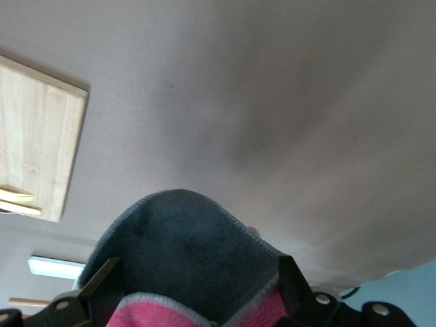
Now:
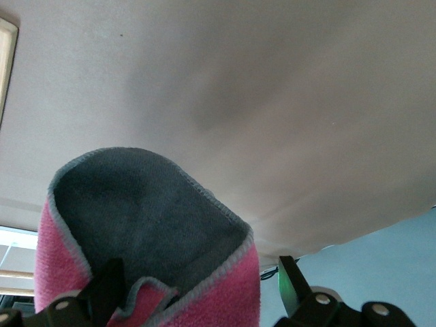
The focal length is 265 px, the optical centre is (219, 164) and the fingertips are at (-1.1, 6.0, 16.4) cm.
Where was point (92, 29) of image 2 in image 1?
[148, 85]
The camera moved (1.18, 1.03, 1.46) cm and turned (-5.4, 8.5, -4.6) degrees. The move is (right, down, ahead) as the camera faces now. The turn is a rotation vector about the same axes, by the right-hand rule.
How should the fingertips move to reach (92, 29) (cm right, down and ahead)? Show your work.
Match in image 1: (148, 85)
Lens distortion: small
Without the rotation = (148, 85) rotated by (5.4, -8.5, 4.6) degrees = (109, 44)
Shift in x = 109 − 92 = 17 px
Pixels from centre = 109 − 219 = -110 px
Depth = (focal length × move right − pixels from centre × move ahead) ÷ shift = (265 × 1.18 − (-110) × 1.46) ÷ 17 = (312.7 − (-160.6)) ÷ 17 = 473.3 ÷ 17 = 27.8 cm
Right of the camera ≈ -13.5 cm
Down from the camera ≈ -14.3 cm
From the fingertips = (right, down, depth) − fingertips = (-13.5, -14.3, 27.8) − (-1.1, 6.0, 16.4) = (-12.4, -20.3, 11.4) cm
Between the fingers? no
